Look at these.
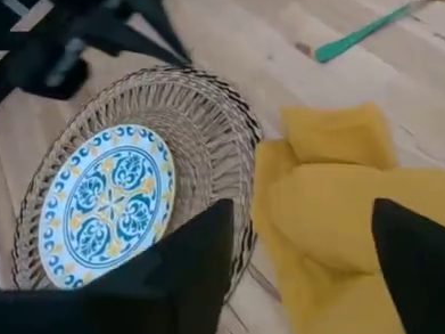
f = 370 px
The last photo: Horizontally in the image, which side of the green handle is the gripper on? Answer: left
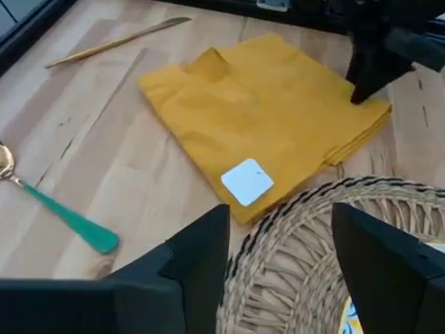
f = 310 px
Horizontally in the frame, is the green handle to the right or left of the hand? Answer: left
